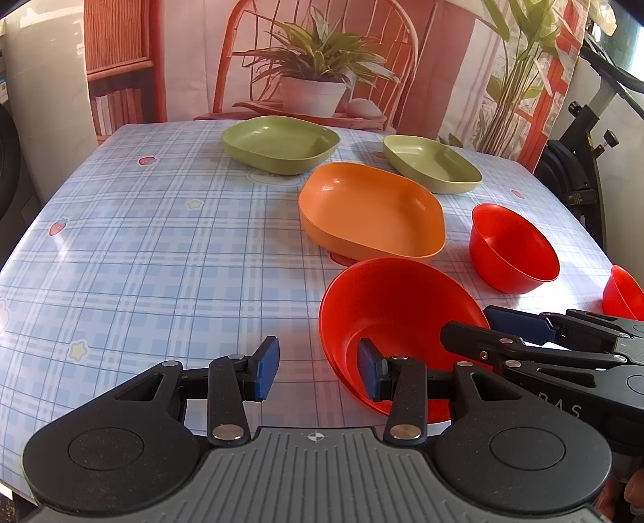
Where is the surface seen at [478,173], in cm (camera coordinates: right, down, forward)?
(25.3, -15.3, 40.3)

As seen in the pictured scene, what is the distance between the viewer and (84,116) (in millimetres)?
753

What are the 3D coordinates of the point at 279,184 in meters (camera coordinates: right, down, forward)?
(-0.043, -0.104, 0.347)

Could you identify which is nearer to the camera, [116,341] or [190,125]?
[116,341]

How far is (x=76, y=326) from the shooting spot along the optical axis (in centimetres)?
18.3

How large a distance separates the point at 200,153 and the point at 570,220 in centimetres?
69.3

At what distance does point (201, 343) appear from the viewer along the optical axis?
200mm

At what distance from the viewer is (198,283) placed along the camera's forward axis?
0.769ft

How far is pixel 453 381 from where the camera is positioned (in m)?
0.085

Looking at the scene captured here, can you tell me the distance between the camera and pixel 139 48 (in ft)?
1.338

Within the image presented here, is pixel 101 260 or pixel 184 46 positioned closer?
pixel 101 260

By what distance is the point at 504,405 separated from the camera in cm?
6.2

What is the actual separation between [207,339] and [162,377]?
0.124 meters

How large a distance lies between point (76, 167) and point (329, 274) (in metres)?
1.280

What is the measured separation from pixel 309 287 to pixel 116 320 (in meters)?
0.162

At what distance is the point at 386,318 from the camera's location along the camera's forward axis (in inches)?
8.31

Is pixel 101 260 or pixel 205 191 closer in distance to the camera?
pixel 101 260
